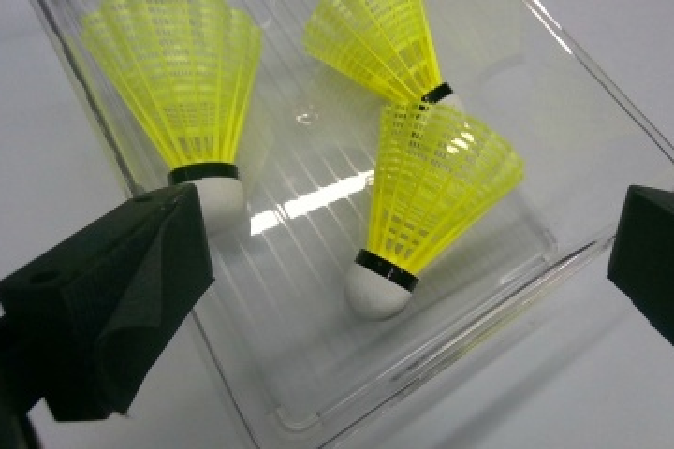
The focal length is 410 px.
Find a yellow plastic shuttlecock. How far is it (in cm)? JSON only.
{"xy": [175, 49], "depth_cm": 14.2}
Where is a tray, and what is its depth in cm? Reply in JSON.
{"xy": [317, 367], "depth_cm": 16.0}
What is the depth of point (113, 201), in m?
0.170
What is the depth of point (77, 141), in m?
0.177
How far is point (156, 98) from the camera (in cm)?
14.5
